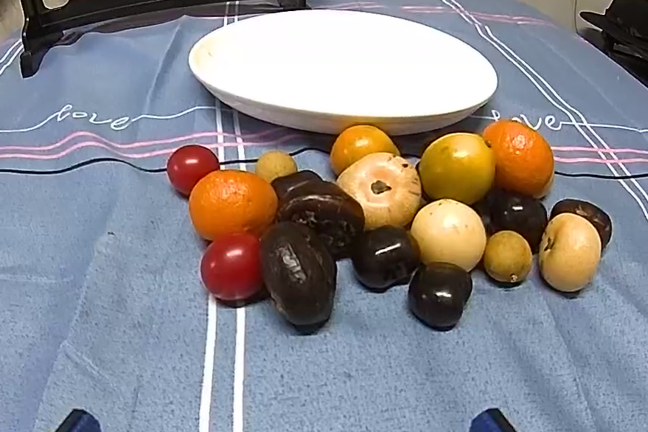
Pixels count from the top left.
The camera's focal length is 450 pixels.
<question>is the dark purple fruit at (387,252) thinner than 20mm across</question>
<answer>No.</answer>
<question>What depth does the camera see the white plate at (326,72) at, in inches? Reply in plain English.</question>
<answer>Looking through the camera, the white plate at (326,72) is about 14.5in away.</answer>
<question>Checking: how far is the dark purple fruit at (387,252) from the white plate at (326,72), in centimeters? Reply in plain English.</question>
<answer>Straight-line distance, the dark purple fruit at (387,252) to the white plate at (326,72): 23.5cm.</answer>
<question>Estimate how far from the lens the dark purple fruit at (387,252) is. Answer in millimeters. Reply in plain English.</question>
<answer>The estimated depth of the dark purple fruit at (387,252) from the camera is 207mm.</answer>
